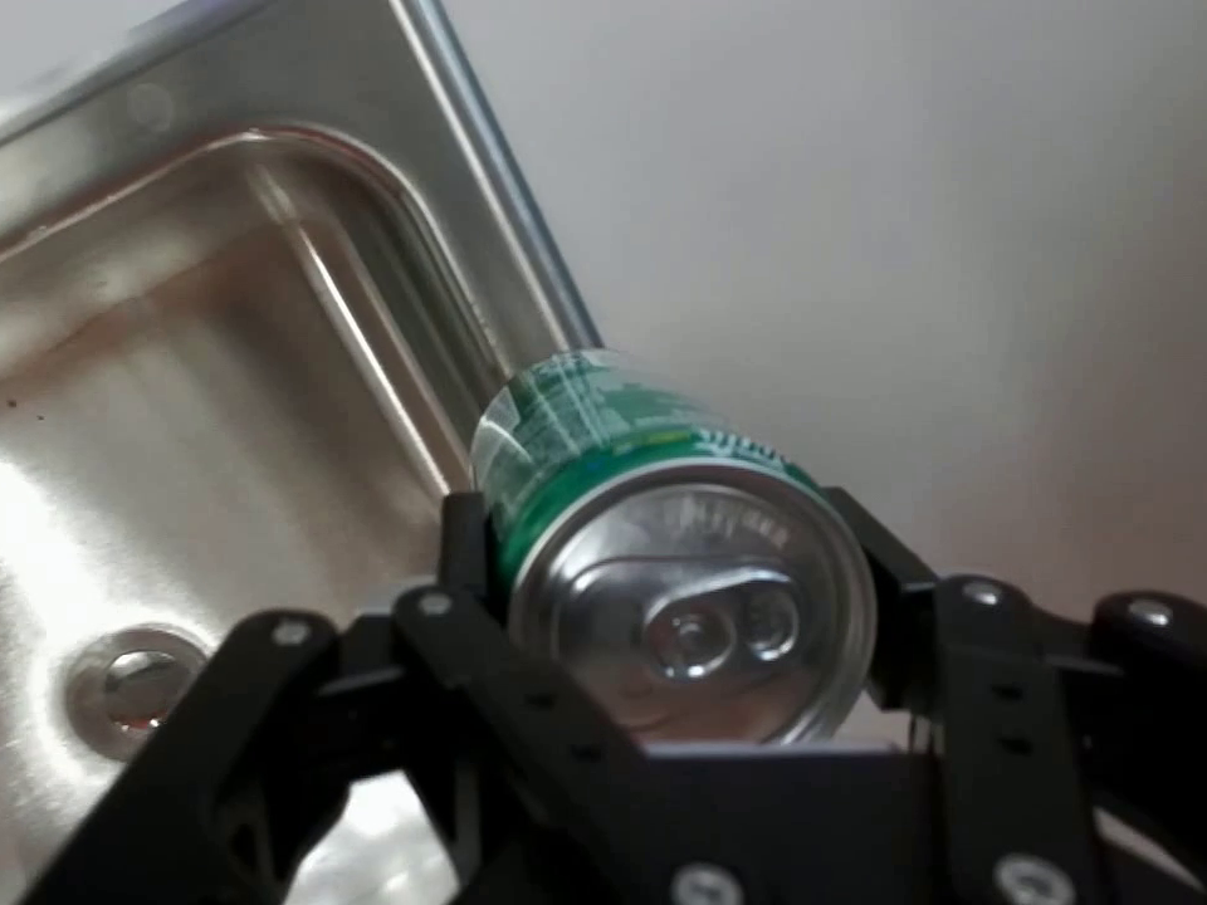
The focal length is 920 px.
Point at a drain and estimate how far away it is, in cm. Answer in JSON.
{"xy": [131, 676], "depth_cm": 30.8}
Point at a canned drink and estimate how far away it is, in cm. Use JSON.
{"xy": [684, 573], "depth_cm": 14.0}
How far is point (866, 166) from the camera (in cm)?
29.5
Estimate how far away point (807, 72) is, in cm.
28.5
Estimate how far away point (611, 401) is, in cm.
16.4
